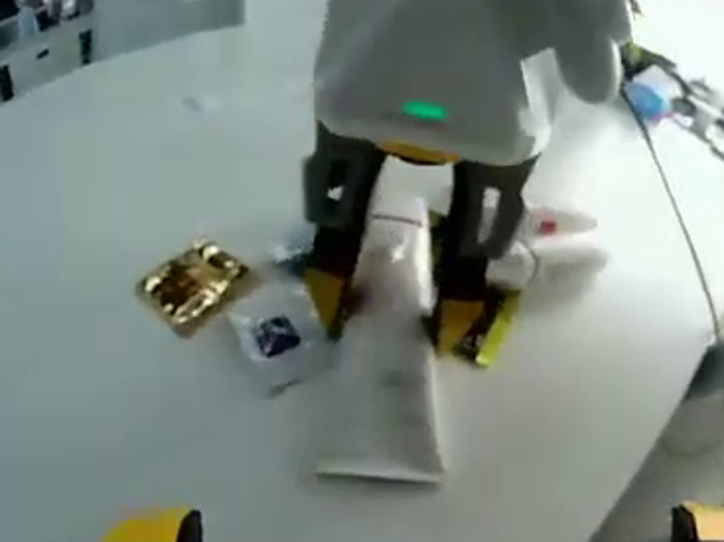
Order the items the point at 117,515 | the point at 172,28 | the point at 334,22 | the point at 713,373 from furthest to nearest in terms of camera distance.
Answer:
the point at 172,28
the point at 713,373
the point at 117,515
the point at 334,22

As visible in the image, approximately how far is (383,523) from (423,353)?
0.09 m

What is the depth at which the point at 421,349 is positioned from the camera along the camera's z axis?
21.7 cm

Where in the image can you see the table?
(48, 363)

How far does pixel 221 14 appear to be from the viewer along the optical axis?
3.224ft

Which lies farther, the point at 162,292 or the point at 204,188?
the point at 204,188

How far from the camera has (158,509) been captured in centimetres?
15.3

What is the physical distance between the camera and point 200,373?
210mm

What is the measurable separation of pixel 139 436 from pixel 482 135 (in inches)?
7.94

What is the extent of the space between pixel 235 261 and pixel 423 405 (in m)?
0.16

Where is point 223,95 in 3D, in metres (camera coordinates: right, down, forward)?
(-0.191, -0.240, 0.511)

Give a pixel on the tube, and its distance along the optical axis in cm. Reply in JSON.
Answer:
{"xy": [385, 385], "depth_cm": 20.6}

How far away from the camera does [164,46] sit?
0.79 metres

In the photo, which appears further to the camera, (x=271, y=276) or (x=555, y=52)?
(x=271, y=276)

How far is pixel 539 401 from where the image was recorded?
0.21 meters

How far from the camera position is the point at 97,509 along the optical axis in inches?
5.83

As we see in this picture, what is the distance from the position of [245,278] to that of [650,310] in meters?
0.30

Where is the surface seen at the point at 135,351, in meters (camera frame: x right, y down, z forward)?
(-0.135, 0.041, 0.217)

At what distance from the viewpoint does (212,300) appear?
0.810ft
